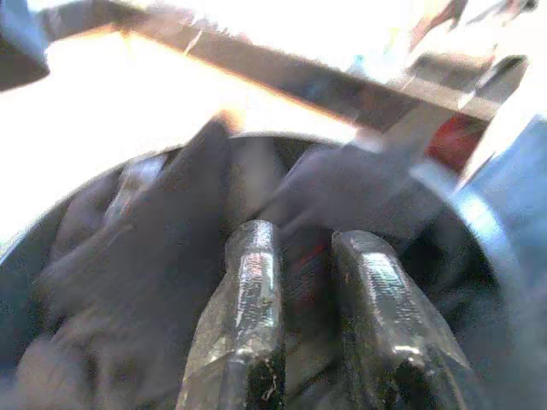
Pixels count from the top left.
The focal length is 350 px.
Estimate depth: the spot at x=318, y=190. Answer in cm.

10.4 centimetres

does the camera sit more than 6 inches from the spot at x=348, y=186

No

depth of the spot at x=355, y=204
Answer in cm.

10.3 centimetres

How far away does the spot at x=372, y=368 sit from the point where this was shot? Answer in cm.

5.8 centimetres

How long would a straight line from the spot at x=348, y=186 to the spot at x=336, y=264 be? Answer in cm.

2.7 centimetres

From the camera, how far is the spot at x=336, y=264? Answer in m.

0.087 metres

